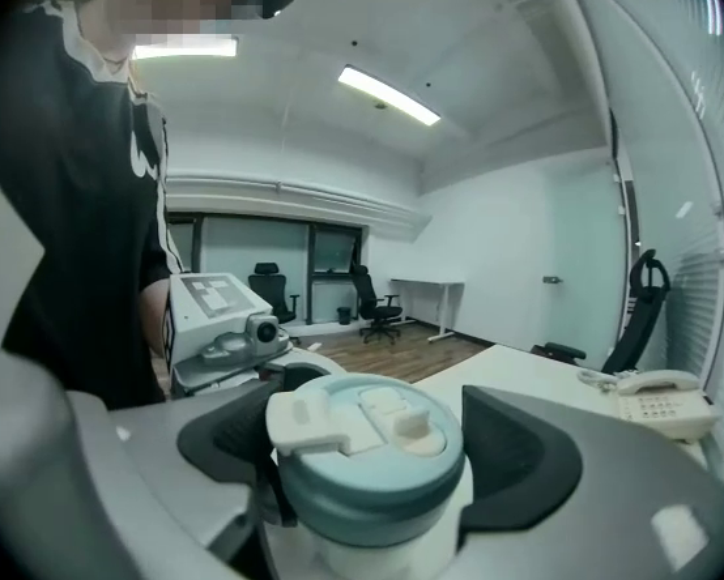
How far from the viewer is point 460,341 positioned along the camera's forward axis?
8.657 ft

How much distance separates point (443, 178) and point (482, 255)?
1.561 metres

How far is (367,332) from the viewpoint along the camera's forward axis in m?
3.109

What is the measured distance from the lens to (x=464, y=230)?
104.58 inches

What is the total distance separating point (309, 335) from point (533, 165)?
12.591ft

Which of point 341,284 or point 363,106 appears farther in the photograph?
point 341,284

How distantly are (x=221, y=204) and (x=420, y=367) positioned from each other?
3032 mm

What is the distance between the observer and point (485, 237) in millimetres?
2365

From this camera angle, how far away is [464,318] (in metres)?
2.702

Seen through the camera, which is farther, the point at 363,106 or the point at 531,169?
the point at 363,106

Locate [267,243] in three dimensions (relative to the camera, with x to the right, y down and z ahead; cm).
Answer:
(-143.6, -70.0, 280.9)

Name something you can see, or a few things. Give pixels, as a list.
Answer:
- desk phone (663, 404)
- lid (366, 451)

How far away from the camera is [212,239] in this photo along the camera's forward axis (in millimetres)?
2421

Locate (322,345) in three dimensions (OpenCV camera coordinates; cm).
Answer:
(-53.4, 74.0, 256.4)

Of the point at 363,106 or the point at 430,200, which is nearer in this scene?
the point at 363,106

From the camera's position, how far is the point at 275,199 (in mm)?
2360

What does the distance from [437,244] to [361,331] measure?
6.249ft

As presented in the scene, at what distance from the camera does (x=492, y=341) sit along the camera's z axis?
2301mm
